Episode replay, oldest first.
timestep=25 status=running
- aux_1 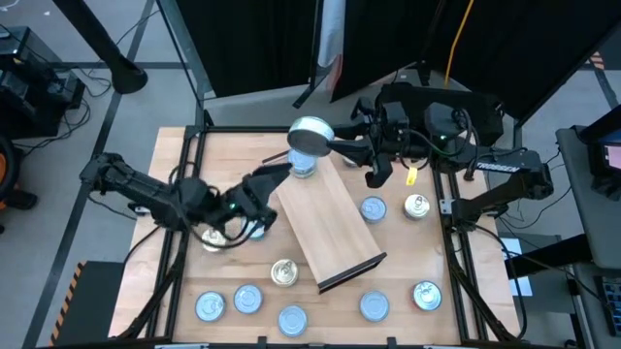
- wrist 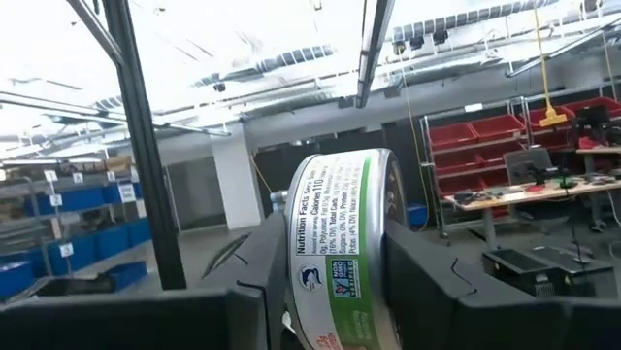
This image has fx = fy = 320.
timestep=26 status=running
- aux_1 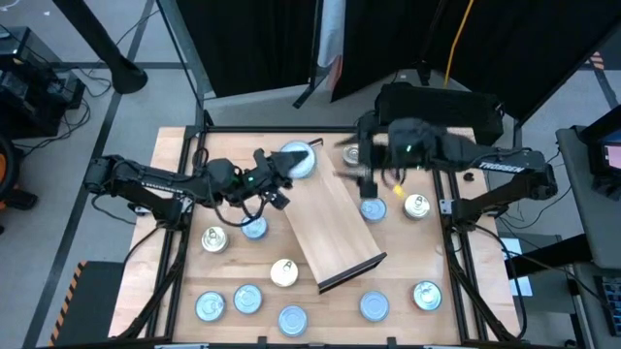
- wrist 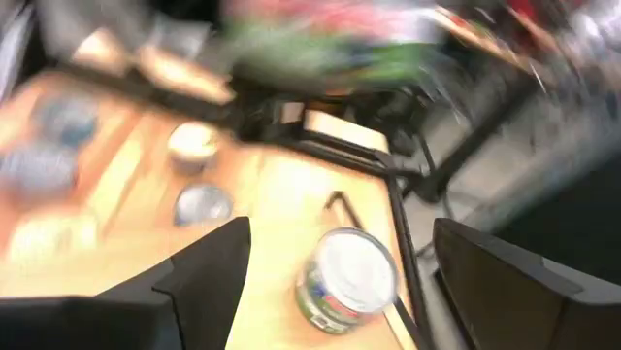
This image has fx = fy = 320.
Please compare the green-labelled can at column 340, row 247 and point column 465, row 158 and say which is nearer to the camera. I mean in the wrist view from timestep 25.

the green-labelled can at column 340, row 247

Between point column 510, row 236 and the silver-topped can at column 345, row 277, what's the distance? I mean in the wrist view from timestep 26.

130 cm

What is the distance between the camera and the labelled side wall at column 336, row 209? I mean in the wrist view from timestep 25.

9 cm

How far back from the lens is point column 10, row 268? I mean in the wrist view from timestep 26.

24 cm

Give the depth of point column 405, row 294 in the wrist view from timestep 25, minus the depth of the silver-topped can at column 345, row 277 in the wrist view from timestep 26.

-19 cm

